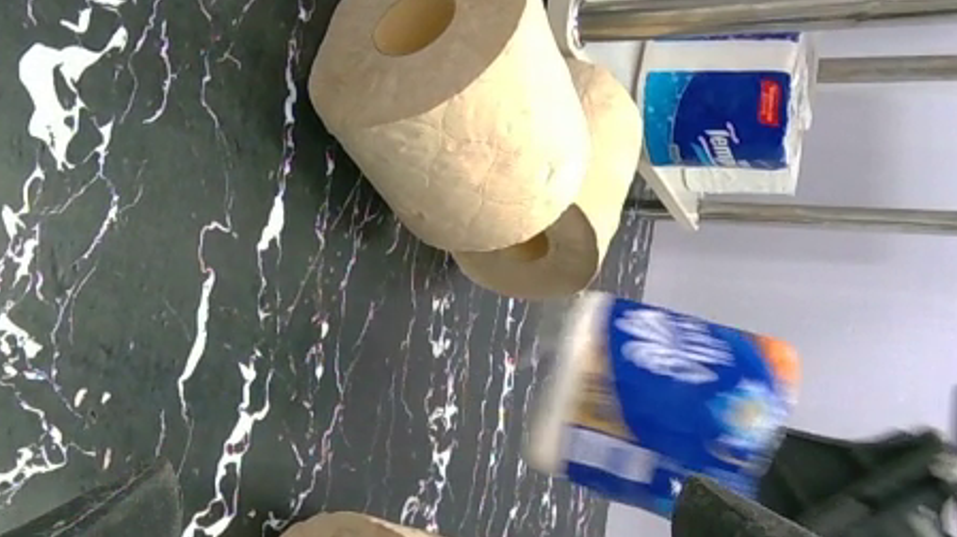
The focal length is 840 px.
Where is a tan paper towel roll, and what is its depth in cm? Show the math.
Location: (438, 82)
Edges: (348, 148), (557, 50)
Size in pixels = √((557 − 348)² + (148 − 50)²) = 231 px
Actual size ≈ 10.5 cm
Distance = focal length × actual size / size in pixels = 840 × 10.5 / 231 = 38.2 cm
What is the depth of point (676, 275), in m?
1.059
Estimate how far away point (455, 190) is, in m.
0.396
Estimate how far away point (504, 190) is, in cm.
40.0
